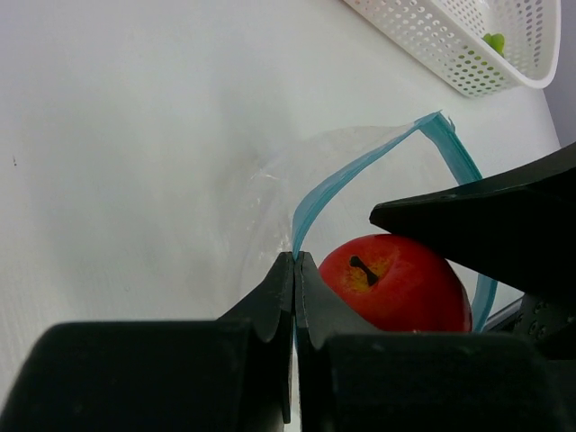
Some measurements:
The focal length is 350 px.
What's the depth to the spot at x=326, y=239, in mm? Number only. 346
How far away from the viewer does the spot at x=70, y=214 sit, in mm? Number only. 249
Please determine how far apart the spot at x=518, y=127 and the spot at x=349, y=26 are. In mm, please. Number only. 326
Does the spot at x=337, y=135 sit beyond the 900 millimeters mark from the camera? nope
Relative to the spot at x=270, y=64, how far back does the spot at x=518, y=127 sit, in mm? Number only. 193
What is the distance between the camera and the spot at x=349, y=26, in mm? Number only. 407
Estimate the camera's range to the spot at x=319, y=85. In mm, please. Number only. 372
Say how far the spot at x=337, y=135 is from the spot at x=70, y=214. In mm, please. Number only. 254
